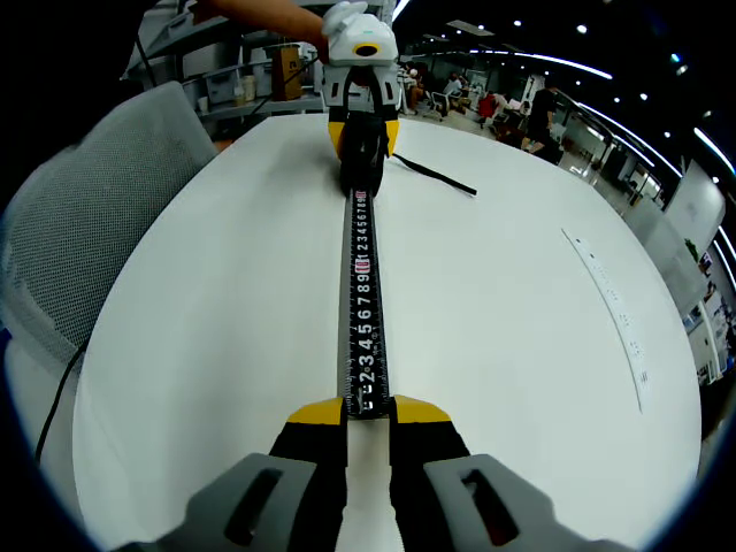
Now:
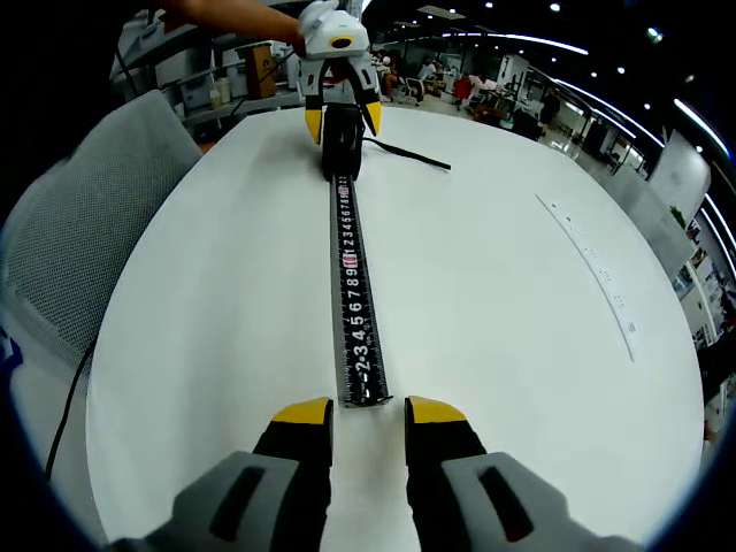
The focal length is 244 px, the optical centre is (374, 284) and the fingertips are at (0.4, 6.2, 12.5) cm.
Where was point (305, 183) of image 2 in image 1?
[322, 193]
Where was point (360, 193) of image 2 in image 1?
[378, 208]
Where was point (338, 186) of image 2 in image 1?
[355, 192]
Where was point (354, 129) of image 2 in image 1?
[377, 140]
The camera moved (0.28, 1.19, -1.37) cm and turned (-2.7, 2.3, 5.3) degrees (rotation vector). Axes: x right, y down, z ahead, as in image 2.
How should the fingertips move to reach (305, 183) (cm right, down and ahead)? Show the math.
Match in image 1: (322, 193)
Lens distortion: small
With the camera's turn undone = (322, 193) rotated by (2.7, -2.3, -5.3) degrees = (302, 185)
Shift in x = 302 - 305 = -3 px, too small to triangulate
Depth ≈ 26.3 cm
Right of the camera ≈ -8.2 cm
Down from the camera ≈ -12.0 cm
Offset = (right, down, depth) - fingertips = (-8.2, -12.0, 26.3) - (0.4, 6.2, 12.5) = (-8.6, -18.2, 13.8) cm
If I closed now, would that point be between the fingertips? no
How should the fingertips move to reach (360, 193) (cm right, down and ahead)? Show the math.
Match in image 1: (378, 208)
Lens distortion: small
With the camera's turn undone = (378, 208) rotated by (2.7, -2.3, -5.3) degrees = (361, 196)
Shift in y = 196 - 193 = 3 px, too small to triangulate
Depth ≈ 25.7 cm
Right of the camera ≈ -1.6 cm
Down from the camera ≈ -10.1 cm
Offset = (right, down, depth) - fingertips = (-1.6, -10.1, 25.7) - (0.4, 6.2, 12.5) = (-2.0, -16.3, 13.2) cm
If I closed now, would that point be between the fingertips? no
